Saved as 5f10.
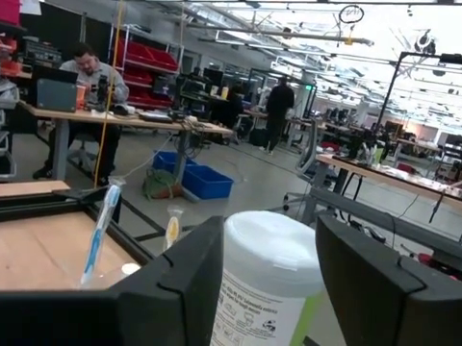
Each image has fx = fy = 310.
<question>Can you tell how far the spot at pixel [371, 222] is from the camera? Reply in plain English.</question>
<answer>The distance between the lens and the spot at pixel [371, 222] is 2.45m.</answer>
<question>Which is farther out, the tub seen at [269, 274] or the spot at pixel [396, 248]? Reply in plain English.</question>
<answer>In terms of distance to the camera, between the tub seen at [269, 274] and the spot at pixel [396, 248] the larger belongs to the spot at pixel [396, 248].</answer>
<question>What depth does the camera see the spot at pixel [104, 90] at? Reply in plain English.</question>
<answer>The estimated depth of the spot at pixel [104, 90] from the camera is 2.58m.</answer>
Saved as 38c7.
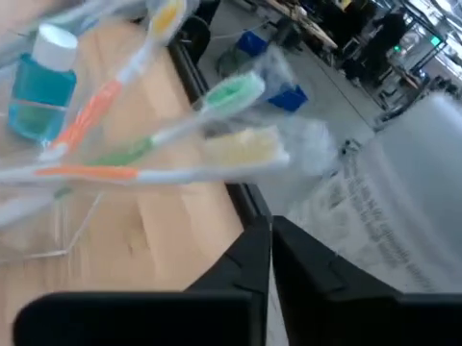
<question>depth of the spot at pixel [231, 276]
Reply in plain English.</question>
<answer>The spot at pixel [231, 276] sits 0.06m from the camera.</answer>
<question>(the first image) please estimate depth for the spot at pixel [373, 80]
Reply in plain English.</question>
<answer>Seen from the camera, the spot at pixel [373, 80] lies at a depth of 4.41m.</answer>
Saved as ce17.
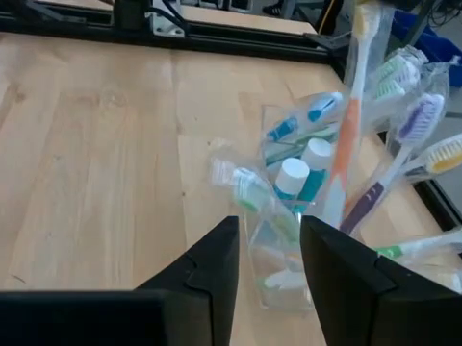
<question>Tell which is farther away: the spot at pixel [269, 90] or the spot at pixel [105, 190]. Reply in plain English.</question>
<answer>Measured from the camera, the farther of the spot at pixel [269, 90] and the spot at pixel [105, 190] is the spot at pixel [269, 90].</answer>
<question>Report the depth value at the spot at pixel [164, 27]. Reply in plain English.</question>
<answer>Relative to the camera, the spot at pixel [164, 27] sits at a depth of 0.50m.</answer>
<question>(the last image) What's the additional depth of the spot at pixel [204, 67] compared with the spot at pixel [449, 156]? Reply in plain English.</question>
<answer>From the camera, the spot at pixel [204, 67] is more distant than the spot at pixel [449, 156] by 0.31m.</answer>
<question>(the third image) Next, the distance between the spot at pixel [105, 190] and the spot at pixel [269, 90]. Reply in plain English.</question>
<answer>The vector from the spot at pixel [105, 190] to the spot at pixel [269, 90] has a length of 0.30m.</answer>
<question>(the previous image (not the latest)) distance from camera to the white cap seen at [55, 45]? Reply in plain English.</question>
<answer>The camera is separated from the white cap seen at [55, 45] by 0.19m.</answer>
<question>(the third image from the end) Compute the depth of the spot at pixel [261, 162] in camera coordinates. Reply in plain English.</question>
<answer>The spot at pixel [261, 162] sits 5.25m from the camera.</answer>
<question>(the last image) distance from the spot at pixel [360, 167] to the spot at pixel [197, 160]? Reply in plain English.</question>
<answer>The distance separating the spot at pixel [360, 167] and the spot at pixel [197, 160] is roughly 0.21m.</answer>
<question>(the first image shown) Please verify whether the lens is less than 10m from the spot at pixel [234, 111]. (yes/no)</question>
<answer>Yes.</answer>
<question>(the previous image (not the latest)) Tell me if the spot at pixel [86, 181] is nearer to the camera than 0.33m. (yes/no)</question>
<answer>Yes.</answer>
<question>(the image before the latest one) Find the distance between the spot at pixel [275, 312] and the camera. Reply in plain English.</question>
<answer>The estimated depth of the spot at pixel [275, 312] from the camera is 0.16m.</answer>
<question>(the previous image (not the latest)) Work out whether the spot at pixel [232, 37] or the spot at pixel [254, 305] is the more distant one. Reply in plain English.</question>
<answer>Seen from the camera, of the spot at pixel [232, 37] and the spot at pixel [254, 305] the further one is the spot at pixel [232, 37].</answer>
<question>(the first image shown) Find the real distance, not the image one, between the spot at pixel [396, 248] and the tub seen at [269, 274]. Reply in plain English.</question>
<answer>As the crow flies, the spot at pixel [396, 248] to the tub seen at [269, 274] is 2.73m.</answer>
